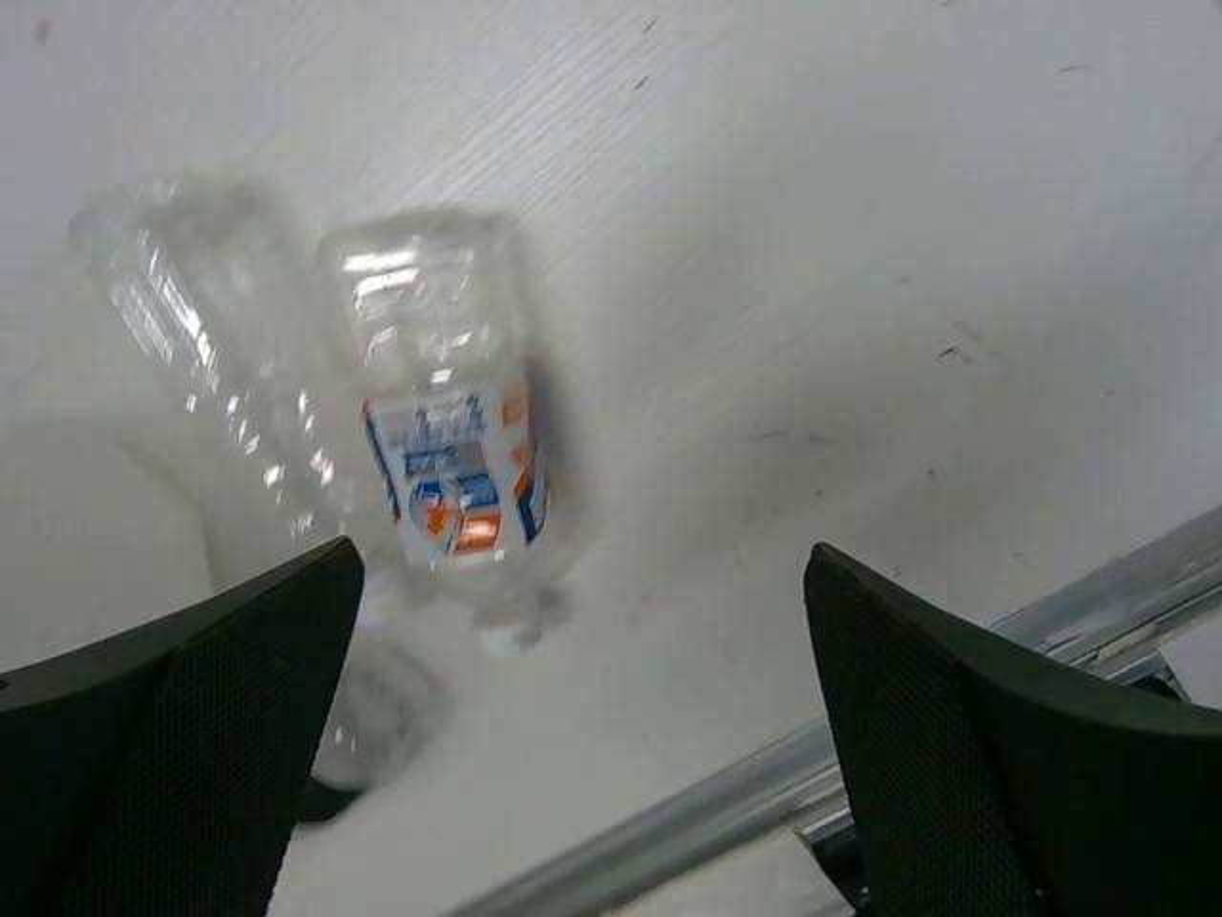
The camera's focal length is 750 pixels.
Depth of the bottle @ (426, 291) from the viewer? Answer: 34.3 cm
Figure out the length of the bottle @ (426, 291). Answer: 22.1 cm
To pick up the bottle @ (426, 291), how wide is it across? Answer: 6.4 cm
